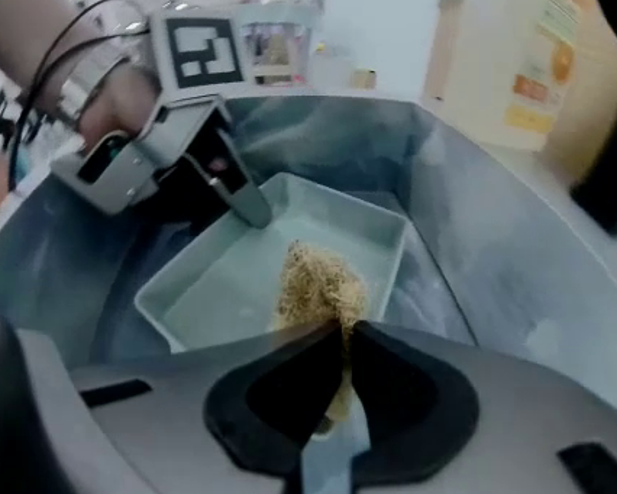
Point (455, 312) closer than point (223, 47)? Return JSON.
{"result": false}

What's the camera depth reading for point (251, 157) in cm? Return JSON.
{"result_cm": 25.0}

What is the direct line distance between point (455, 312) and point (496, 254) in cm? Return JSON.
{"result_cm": 7.8}

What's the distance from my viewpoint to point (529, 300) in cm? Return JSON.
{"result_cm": 10.1}

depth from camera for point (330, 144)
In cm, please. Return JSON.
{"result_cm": 24.1}

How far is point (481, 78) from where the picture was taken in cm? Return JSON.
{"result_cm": 10.2}

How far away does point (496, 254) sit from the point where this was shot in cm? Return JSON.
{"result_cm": 12.8}

